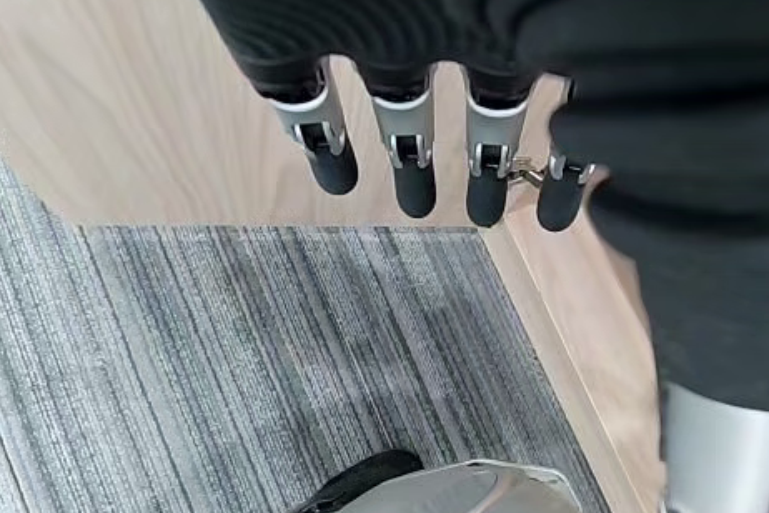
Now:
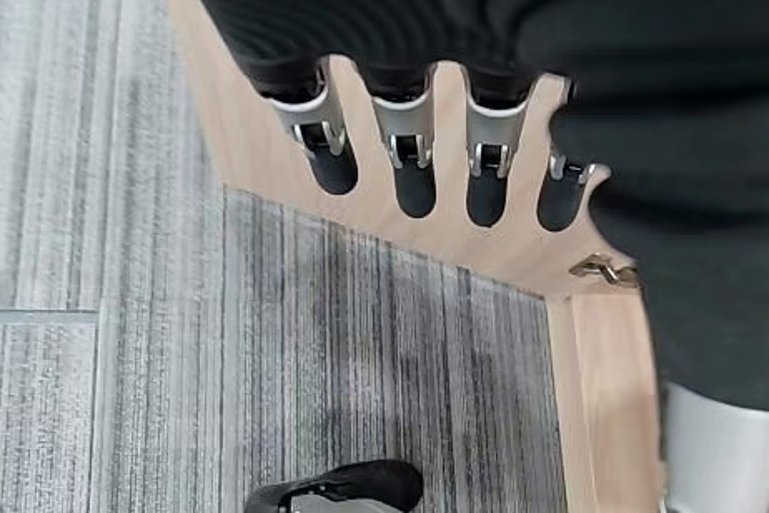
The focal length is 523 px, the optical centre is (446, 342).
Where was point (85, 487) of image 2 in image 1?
out of view
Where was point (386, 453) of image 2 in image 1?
[373, 448]
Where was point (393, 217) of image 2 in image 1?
[289, 198]
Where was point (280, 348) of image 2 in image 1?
[215, 383]
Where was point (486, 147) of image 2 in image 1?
on the gripper
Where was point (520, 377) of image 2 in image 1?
[480, 319]
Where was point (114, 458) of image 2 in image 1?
out of view
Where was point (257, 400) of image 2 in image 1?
[212, 446]
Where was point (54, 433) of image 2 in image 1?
out of view
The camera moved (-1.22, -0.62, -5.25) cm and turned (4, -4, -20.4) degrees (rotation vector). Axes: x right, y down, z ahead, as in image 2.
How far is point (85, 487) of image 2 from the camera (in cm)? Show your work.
In image 1: out of view, so can't triangulate
Depth by eye ~ 50.7 cm
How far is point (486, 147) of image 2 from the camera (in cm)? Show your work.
In image 1: it moves with the camera, so can't triangulate
Depth by eye ~ 15.7 cm
